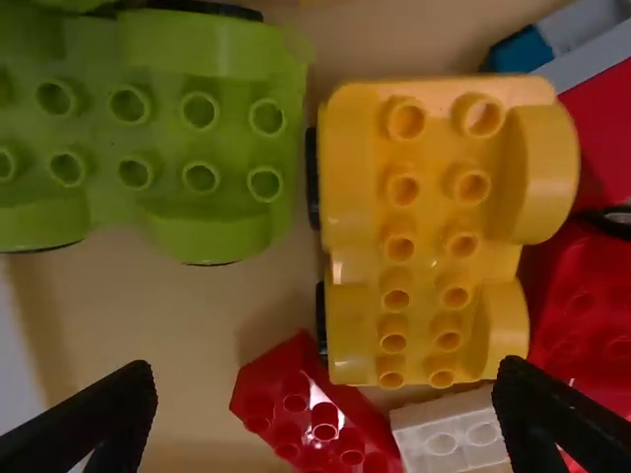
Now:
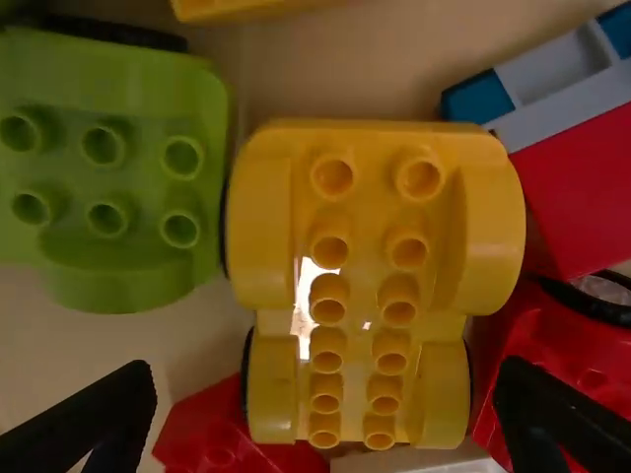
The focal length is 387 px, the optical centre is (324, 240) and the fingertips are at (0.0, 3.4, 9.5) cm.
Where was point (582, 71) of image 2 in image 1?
[612, 20]
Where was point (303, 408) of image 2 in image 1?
[373, 349]
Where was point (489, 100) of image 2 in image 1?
[531, 51]
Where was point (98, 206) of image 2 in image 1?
[193, 166]
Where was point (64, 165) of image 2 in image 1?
[167, 130]
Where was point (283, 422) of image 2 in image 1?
[359, 360]
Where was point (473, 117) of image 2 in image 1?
[518, 68]
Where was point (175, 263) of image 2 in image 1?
[257, 218]
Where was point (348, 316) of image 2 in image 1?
[416, 254]
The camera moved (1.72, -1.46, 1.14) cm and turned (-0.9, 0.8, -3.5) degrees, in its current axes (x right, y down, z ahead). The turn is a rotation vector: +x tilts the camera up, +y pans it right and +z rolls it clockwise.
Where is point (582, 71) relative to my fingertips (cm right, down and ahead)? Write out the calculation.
Same point in image 1: (612, 20)
Lens distortion: small
Without the rotation = (612, 20) rotated by (0.9, -0.8, 3.5) degrees = (619, 32)
Shift in y = 32 - 71 = -39 px
Pixels from centre = 32 - 240 = -208 px
Depth = (focal length × move down - pixels from centre × move ahead) / shift = (387 × (-1.46) - (-208) × 1.14) / (-39) = (-565.02 - (-237.12)) / (-39) = -327.9 / (-39) = 8.4 cm
Right of the camera = (x - centre x) × depth / focal length = (582 - 324) × 8.4 / 387 = 5.6 cm
Down from the camera = (y - centre y) × depth / focal length = (71 - 240) × 8.4 / 387 = -3.7 cm
From the fingertips = (right, down, depth) - fingertips = (5.6, -3.7, 8.4) - (0.0, 3.4, 9.5) = (5.6, -7.1, -1.1) cm
Between the fingers? no
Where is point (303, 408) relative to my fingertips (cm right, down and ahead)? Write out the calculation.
Same point in image 1: (373, 349)
Lens distortion: small
Without the rotation = (373, 349) rotated by (0.9, -0.8, 3.5) degrees = (361, 345)
Shift in y = 345 - 408 = -63 px
Pixels from centre = 345 - 240 = 105 px
Depth = (focal length × move down - pixels from centre × move ahead) / shift = (387 × (-1.46) - 105 × 1.14) / (-63) = (-565.02 - 119.7) / (-63) = -684.72 / (-63) = 10.9 cm
Right of the camera = (x - centre x) × depth / focal length = (303 - 324) × 10.9 / 387 = -0.6 cm
Down from the camera = (y - centre y) × depth / focal length = (408 - 240) × 10.9 / 387 = 4.7 cm
From the fingertips = (right, down, depth) - fingertips = (-0.6, 4.7, 10.9) - (0.0, 3.4, 9.5) = (-0.6, 1.3, 1.4) cm
Between the fingers? no
